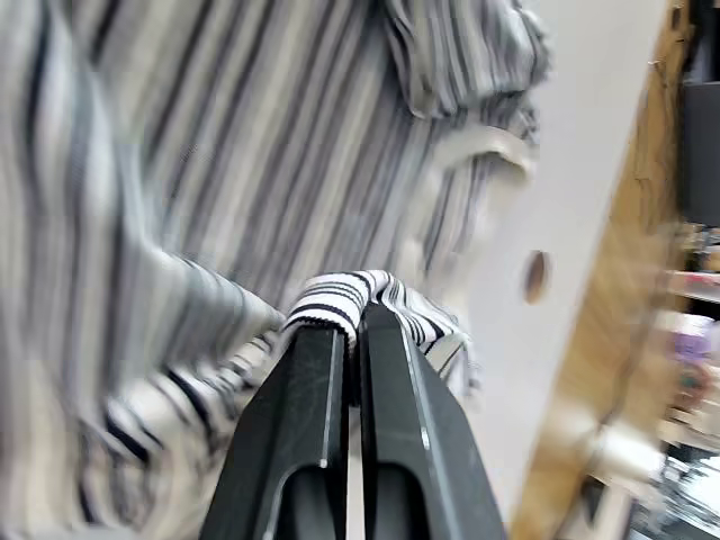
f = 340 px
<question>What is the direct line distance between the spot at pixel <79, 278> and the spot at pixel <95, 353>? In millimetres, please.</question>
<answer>22 mm</answer>
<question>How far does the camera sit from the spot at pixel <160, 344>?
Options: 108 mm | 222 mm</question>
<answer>108 mm</answer>
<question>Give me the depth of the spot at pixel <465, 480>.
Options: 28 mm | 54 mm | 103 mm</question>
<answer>54 mm</answer>
